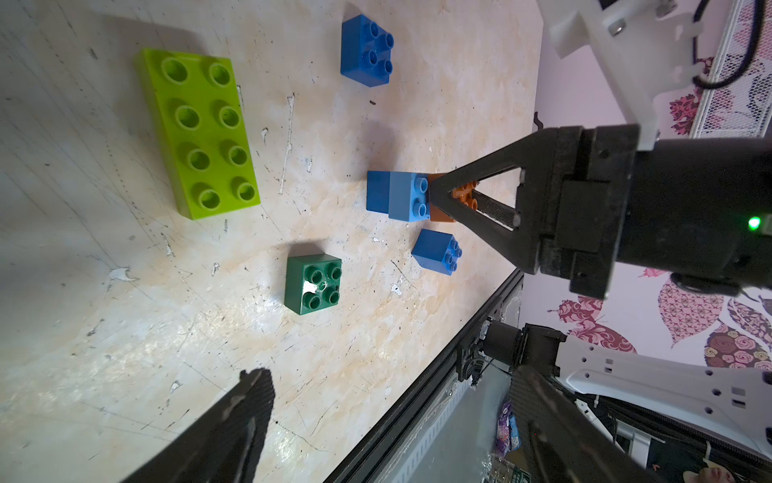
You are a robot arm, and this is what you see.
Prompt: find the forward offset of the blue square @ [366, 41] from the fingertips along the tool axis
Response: roughly 15.3 cm

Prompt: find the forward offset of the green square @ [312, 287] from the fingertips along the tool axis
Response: roughly 7.9 cm

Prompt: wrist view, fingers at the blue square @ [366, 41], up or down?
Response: up

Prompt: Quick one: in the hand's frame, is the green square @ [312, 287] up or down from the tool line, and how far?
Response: down by 2.1 cm

